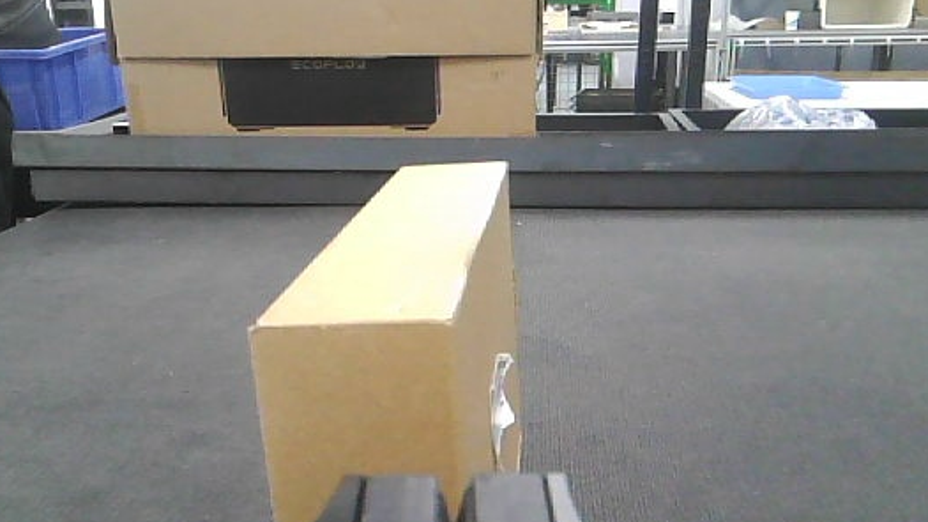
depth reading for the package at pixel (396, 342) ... 203 millimetres
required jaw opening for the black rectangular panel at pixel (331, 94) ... 71 millimetres
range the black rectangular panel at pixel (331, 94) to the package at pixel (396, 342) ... 806 millimetres
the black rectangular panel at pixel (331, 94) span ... 240 millimetres
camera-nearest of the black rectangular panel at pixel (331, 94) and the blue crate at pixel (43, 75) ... the black rectangular panel
